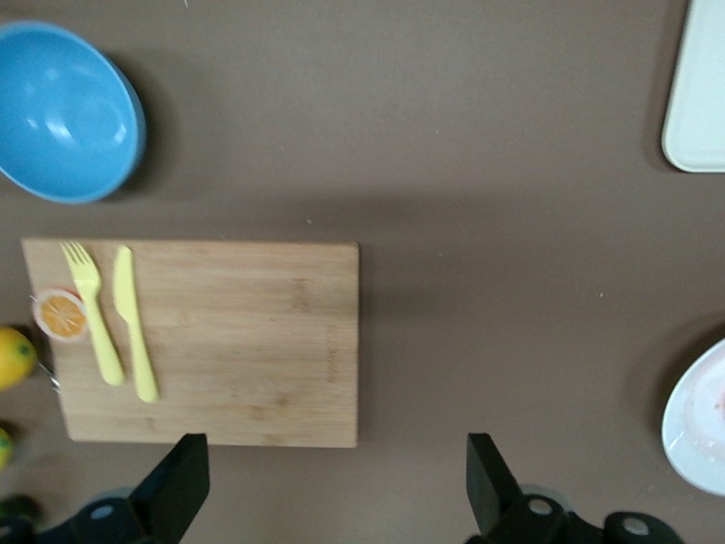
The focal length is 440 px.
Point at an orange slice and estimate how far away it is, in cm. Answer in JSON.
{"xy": [60, 316], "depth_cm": 44.8}
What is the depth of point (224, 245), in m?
0.43
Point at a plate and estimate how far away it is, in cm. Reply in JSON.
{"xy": [696, 438], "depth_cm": 48.9}
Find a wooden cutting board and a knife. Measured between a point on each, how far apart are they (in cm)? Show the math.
Wooden cutting board: at (227, 339), depth ≈ 45.9 cm
Knife: at (133, 323), depth ≈ 45.1 cm
Offset in the image plane ≈ 9.7 cm
Depth offset = 45.9 − 45.1 = 0.8 cm
Straight-line distance = √(offset in the image plane² + depth offset²) = √(9.7² + 0.8²) = 9.7 cm
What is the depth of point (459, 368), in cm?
48.2
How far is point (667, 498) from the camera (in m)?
0.54
